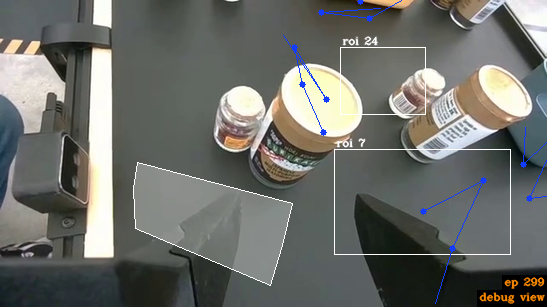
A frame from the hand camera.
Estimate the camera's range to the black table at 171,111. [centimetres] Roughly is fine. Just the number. 27
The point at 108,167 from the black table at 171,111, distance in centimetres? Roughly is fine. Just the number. 8
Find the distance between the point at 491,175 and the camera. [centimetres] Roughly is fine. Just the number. 36
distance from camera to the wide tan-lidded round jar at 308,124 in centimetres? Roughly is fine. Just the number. 17
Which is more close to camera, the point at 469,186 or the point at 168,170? point at 168,170
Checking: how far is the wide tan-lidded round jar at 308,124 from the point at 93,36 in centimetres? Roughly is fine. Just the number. 25
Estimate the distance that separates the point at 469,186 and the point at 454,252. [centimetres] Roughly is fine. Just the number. 35
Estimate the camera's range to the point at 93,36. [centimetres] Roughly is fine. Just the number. 27
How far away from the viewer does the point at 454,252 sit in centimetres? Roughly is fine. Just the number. 6
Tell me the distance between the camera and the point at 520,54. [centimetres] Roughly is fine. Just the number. 52
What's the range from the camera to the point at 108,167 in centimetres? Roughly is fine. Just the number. 23
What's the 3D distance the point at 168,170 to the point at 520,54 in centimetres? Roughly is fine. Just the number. 66
